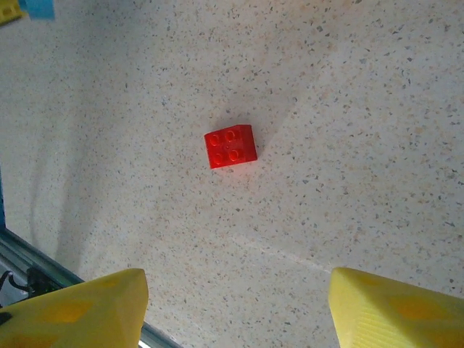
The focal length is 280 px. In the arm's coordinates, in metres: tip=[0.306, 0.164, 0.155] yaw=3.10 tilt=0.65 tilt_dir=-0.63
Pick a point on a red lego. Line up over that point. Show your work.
Red lego: at (230, 146)
Going straight down, the gripper lands at: (338, 203)
Offset right in the picture: about -0.084 m
Offset up in the picture: about 0.044 m
Picture right, in the arm's axes = (cos(yaw), sin(yaw)) = (cos(3.10), sin(3.10)) = (-0.999, 0.042)
Picture up, in the arm's axes = (-sin(yaw), cos(yaw)) = (-0.042, -0.999)
Move = offset right * picture right + offset up * picture up = -0.084 * (-0.999, 0.042) + 0.044 * (-0.042, -0.999) = (0.082, -0.047) m
Goal = tip + move = (0.306, 0.164) + (0.082, -0.047) = (0.388, 0.117) m
Distance to move = sqrt(0.082^2 + (-0.047)^2) = 0.095 m
Lined up already (within 0.02 m)? 0.095 >= 0.02, so no
